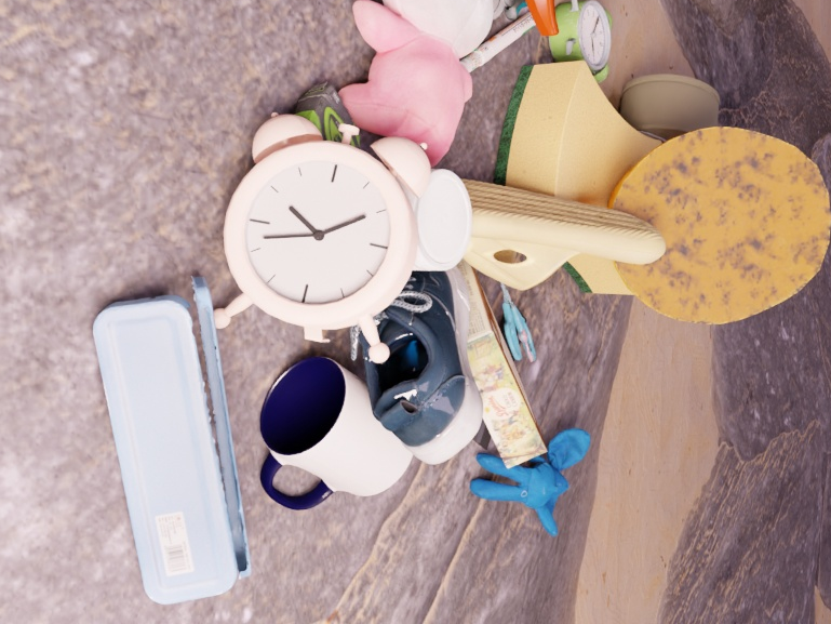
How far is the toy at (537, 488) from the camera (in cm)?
104.4
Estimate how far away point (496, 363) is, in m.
0.886
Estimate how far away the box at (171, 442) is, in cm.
67.1
